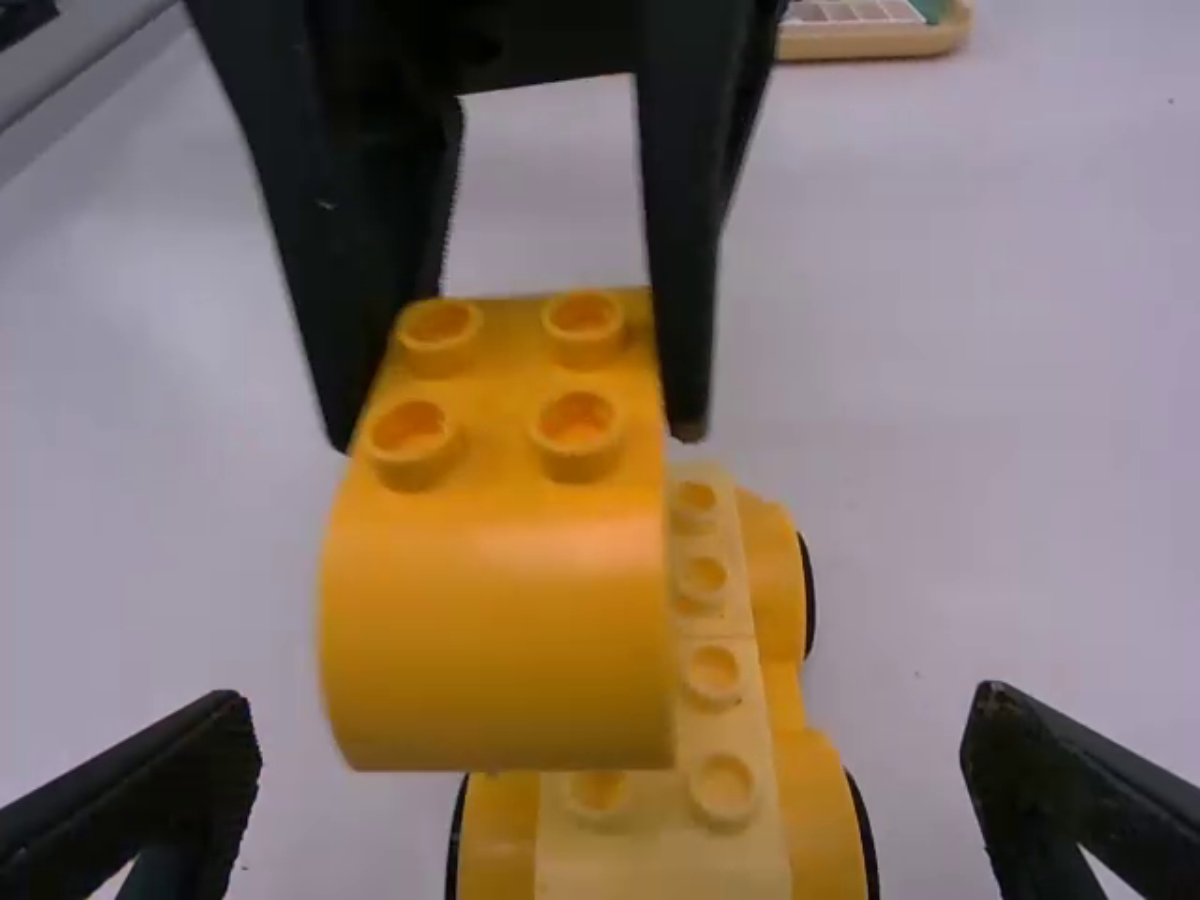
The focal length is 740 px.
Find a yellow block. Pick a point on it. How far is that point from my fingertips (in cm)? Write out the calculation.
Where the fingertips would meet: at (607, 728), depth ≈ 9.5 cm
Yellow block: at (494, 567), depth ≈ 6.6 cm
Forward = object depth - fingertip depth = 6.6 - 9.5 = -2.9 cm
Right of the fingertips ≈ -1.0 cm
Down from the fingertips ≈ -2.5 cm
Total distance = √(forward² + right² + down²) = √((-2.9)² + (-1.0)² + (-2.5)²) = 4.0 cm
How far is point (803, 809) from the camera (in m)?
0.104
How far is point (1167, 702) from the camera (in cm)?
14.6
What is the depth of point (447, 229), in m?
0.115
